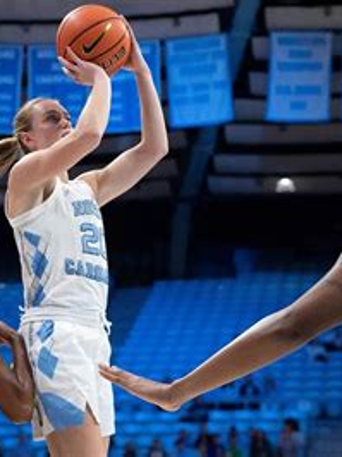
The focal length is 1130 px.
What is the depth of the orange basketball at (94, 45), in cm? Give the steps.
Edge pixels: (55, 41), (132, 41)
Actual span ≈ 30.6 cm
Span in the image = 132 - 55 = 77 px
Distance = focal length * actual span / span in the image = 1130 * 30.6 / 77 = 449.1 cm
